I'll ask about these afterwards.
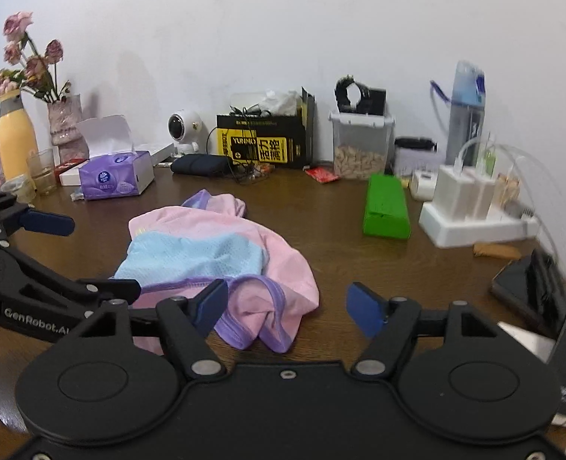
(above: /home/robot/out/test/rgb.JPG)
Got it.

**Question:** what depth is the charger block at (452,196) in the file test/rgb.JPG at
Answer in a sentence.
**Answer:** The range from the camera to the charger block at (452,196) in the file test/rgb.JPG is 28.9 cm.

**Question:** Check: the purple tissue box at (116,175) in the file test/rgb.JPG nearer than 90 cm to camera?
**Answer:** Yep

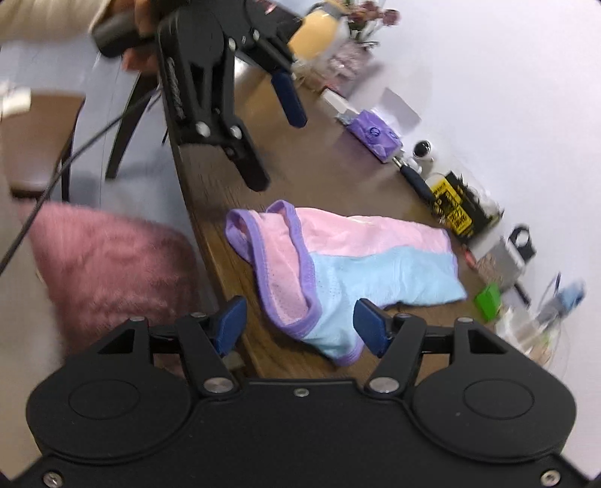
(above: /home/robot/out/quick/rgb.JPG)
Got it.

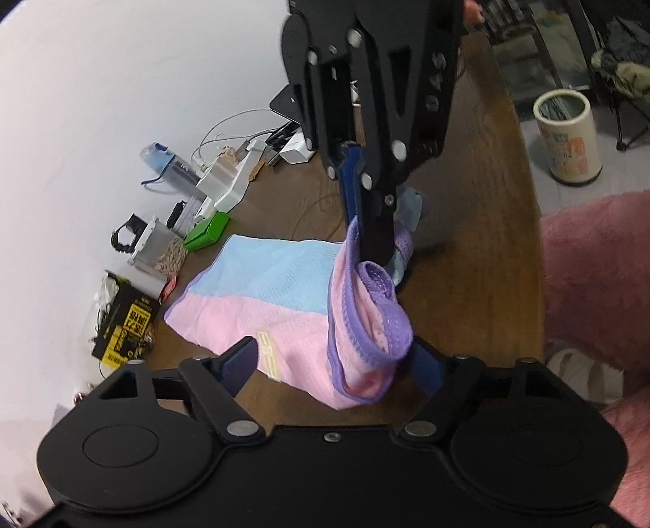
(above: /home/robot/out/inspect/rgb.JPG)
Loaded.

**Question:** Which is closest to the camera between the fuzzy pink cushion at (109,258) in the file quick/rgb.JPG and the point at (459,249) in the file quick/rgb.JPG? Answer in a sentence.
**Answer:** For the fuzzy pink cushion at (109,258) in the file quick/rgb.JPG versus the point at (459,249) in the file quick/rgb.JPG, closer to the camera is the fuzzy pink cushion at (109,258) in the file quick/rgb.JPG.

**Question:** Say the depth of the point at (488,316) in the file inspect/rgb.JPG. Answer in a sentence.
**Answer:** Seen from the camera, the point at (488,316) in the file inspect/rgb.JPG lies at a depth of 13.3 cm.

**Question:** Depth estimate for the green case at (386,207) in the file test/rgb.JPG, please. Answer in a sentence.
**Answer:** Relative to the camera, the green case at (386,207) in the file test/rgb.JPG sits at a depth of 33.4 cm.

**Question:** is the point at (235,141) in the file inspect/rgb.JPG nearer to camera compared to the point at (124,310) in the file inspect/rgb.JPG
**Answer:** Nope

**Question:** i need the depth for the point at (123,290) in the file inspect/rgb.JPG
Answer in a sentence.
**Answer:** The distance from the camera to the point at (123,290) in the file inspect/rgb.JPG is 56.2 cm.

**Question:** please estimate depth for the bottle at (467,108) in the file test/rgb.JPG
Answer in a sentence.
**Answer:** From the lens, the bottle at (467,108) in the file test/rgb.JPG is about 39.1 cm away.

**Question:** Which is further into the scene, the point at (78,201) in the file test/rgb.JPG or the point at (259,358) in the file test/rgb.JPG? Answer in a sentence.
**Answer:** Out of the point at (78,201) in the file test/rgb.JPG and the point at (259,358) in the file test/rgb.JPG, the one further from the camera is the point at (78,201) in the file test/rgb.JPG.

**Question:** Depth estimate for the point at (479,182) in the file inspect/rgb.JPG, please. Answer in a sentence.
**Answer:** As far as I can tell, the point at (479,182) in the file inspect/rgb.JPG is 17.8 cm from the camera.

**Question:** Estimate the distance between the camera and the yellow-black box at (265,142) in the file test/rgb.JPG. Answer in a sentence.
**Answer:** The yellow-black box at (265,142) in the file test/rgb.JPG lies at roughly 53.4 cm from the camera.

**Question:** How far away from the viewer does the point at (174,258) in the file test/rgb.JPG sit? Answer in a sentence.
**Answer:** In camera coordinates, the point at (174,258) in the file test/rgb.JPG has a depth of 25.0 cm.

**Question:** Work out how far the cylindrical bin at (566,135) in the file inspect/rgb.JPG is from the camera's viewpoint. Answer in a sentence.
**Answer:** The camera depth at the cylindrical bin at (566,135) in the file inspect/rgb.JPG is 67.4 cm.

